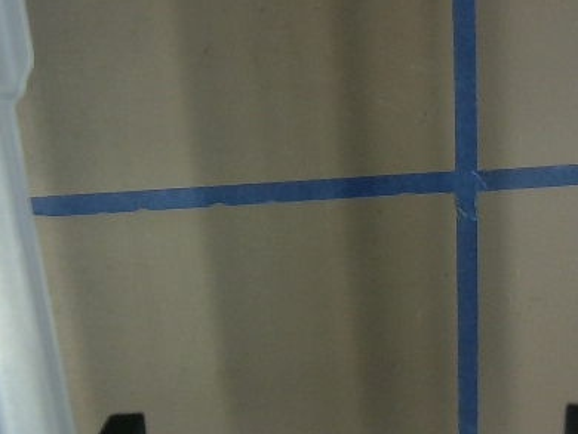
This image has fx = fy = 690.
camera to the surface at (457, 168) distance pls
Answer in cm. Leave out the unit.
31.5
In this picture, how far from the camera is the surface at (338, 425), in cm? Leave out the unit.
35.7
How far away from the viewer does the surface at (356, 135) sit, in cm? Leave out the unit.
31.2
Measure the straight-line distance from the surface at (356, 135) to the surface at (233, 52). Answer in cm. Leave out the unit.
6.7
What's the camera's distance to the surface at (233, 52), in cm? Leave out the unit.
30.2
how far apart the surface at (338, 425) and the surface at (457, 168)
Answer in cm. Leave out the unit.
14.5
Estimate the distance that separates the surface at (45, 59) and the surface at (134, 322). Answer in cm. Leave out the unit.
13.1
